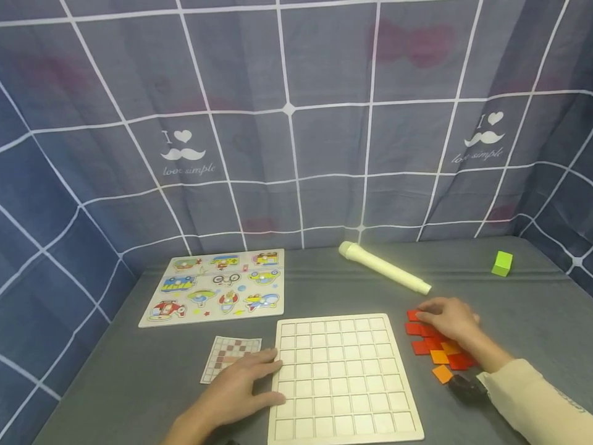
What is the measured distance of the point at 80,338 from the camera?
552mm

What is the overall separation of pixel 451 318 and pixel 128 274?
2.425 feet

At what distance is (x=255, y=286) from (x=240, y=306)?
6.5cm

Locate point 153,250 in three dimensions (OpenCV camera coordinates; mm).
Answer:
(-370, 80, 764)

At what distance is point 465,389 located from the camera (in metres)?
0.41

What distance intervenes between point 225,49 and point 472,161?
53.5cm

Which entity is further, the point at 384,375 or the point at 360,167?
the point at 360,167

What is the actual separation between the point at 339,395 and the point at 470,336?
23.0cm

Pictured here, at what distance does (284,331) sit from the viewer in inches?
21.97

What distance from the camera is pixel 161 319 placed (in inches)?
24.11

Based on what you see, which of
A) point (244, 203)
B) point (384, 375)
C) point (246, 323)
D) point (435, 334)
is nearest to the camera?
point (384, 375)

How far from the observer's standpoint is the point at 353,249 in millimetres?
701

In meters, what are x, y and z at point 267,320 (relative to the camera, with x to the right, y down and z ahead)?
(-0.058, 0.222, 0.587)

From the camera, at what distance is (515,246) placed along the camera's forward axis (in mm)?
693

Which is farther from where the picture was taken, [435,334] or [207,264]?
[207,264]

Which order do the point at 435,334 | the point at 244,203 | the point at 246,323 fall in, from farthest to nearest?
1. the point at 244,203
2. the point at 246,323
3. the point at 435,334

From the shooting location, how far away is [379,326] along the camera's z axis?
54.6cm

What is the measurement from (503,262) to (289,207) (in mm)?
513

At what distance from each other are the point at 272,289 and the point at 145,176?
0.39 meters

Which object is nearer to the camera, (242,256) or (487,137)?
(487,137)

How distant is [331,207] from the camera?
0.69 m

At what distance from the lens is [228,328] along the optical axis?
58.0 centimetres

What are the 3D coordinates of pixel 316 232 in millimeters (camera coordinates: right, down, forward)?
(54, 30, 753)
